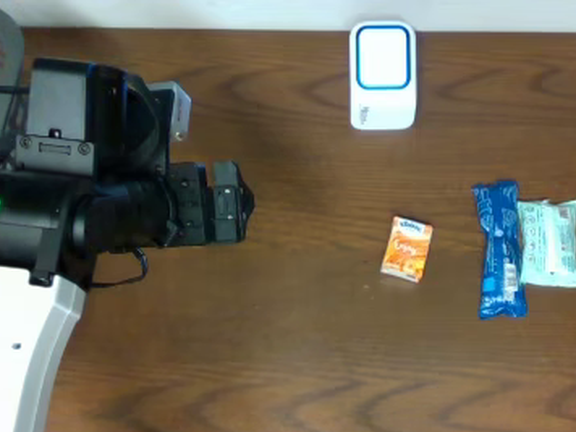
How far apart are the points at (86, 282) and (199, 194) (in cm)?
14.5
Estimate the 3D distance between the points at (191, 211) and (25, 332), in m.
0.20
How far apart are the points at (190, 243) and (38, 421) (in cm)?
20.1
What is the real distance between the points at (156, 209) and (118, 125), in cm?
7.7
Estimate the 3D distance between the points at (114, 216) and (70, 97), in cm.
7.7
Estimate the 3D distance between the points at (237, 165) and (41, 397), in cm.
24.7
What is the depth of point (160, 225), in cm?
56.9
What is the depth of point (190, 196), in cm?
57.7
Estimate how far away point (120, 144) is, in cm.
50.5
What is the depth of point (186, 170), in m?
0.57
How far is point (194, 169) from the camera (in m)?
0.57
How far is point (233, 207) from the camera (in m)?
0.59
